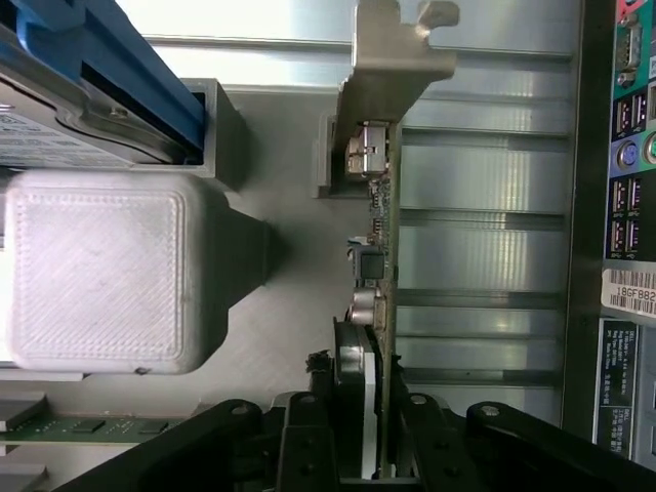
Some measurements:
- Need depth of the spot at [321, 451] from the camera.
- 7.9 cm
- the camera and the spot at [37, 151] more than 8 cm apart?
- yes
- I want to know how far the spot at [138, 356] is from the camera.
- 5.4 cm
- If you measured straight from the spot at [476, 215] to the spot at [607, 334] with a ruler, what would you get?
- 8.1 cm
- Find the distance between the spot at [476, 215] and the camera.
- 20.0 cm
- What is the distance between the spot at [37, 151] and the spot at [287, 17], measured point to point?
- 12.7 cm
- How far is the spot at [564, 197] from where the picture was taken?
- 19.8 cm
